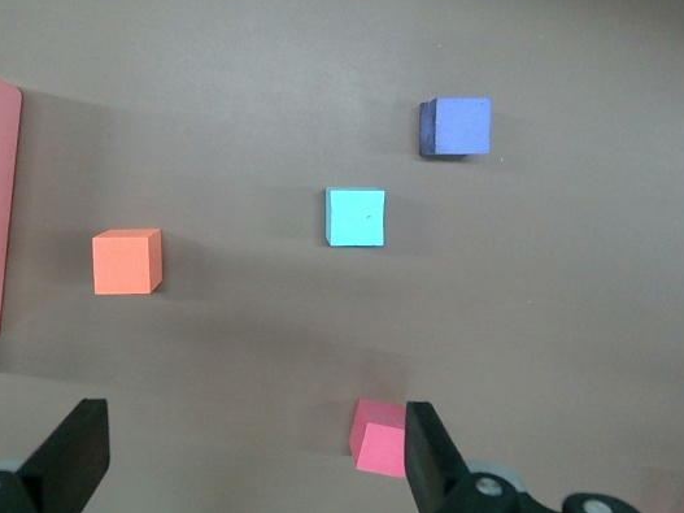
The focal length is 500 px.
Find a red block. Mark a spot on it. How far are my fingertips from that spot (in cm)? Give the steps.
Where the fingertips would meet: at (259, 412), depth ≈ 16.4 cm
Red block: at (386, 439), depth ≈ 56.8 cm
Ahead = object depth - fingertip depth = 56.8 - 16.4 = 40.4 cm
Right of the fingertips ≈ 11.8 cm
Down from the fingertips ≈ 18.4 cm
Total distance = sqrt(ahead^2 + right^2 + down^2) = sqrt(40.4^2 + 11.8^2 + 18.4^2) = 45.9 cm
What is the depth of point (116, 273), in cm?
53.7
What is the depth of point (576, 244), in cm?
60.9
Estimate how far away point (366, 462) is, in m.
0.571
